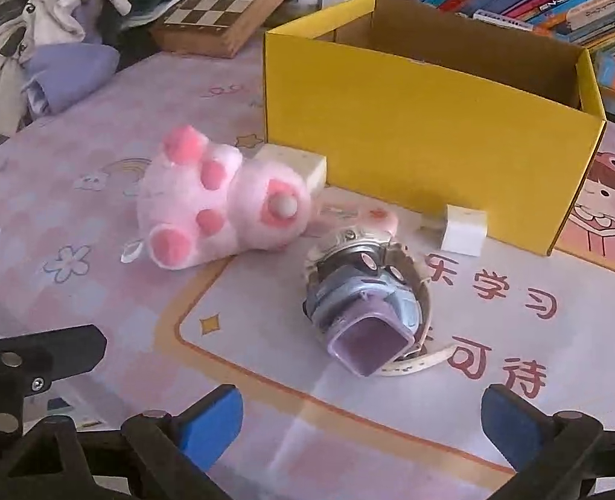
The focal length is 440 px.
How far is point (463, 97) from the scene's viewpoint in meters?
0.260

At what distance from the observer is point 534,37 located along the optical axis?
37.8 cm

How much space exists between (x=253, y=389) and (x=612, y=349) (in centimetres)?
23.0

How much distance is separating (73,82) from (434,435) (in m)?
0.542

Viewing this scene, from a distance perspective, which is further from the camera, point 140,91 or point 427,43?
point 140,91

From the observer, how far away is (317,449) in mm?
205

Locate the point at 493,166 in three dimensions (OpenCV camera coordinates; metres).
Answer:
(0.123, -0.058, 0.280)

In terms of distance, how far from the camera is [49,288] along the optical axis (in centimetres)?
28.1

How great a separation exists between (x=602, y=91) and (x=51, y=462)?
2.264 feet

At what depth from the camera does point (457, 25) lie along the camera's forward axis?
41.1 centimetres

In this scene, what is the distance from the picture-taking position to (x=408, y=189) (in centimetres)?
32.6

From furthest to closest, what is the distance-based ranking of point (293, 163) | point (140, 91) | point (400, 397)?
point (140, 91), point (293, 163), point (400, 397)

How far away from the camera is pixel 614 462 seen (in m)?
0.063

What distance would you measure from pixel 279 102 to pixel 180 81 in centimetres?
26.2

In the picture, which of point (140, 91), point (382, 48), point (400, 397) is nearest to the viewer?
point (400, 397)

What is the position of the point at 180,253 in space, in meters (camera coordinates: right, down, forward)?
(-0.074, 0.002, 0.254)

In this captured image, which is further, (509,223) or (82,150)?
(82,150)

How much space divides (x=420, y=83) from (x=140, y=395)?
0.819 feet

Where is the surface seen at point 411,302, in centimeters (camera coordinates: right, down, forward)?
(5.2, 2.6, 22.2)

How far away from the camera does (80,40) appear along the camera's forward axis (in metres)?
0.535

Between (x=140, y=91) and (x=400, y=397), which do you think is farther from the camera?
(x=140, y=91)

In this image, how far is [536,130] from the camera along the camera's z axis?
0.817 feet

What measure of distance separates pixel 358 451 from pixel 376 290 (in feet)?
0.262
